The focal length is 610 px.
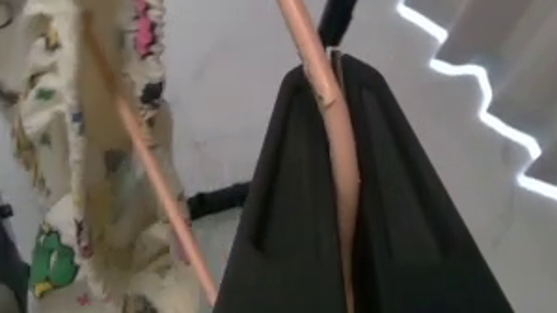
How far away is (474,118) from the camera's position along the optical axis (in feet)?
4.829

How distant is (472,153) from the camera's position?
1.416 meters

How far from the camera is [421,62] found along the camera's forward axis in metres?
1.548

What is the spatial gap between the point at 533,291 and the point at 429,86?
1.749ft

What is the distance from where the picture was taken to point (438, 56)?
156.1 centimetres

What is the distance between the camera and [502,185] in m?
1.380

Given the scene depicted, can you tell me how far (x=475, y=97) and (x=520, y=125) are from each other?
0.418ft

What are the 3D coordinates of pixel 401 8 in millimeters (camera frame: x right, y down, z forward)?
(339, -412, 1643)

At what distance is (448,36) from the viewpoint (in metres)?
1.506

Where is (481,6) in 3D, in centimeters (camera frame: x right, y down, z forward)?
(47.8, -35.5, 139.7)

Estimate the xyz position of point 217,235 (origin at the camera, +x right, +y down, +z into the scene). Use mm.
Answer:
(-123, 153, 1217)

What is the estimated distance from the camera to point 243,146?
4.360 ft

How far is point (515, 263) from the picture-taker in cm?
128.4

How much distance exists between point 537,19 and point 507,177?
1.197 ft

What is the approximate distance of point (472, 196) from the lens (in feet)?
4.465
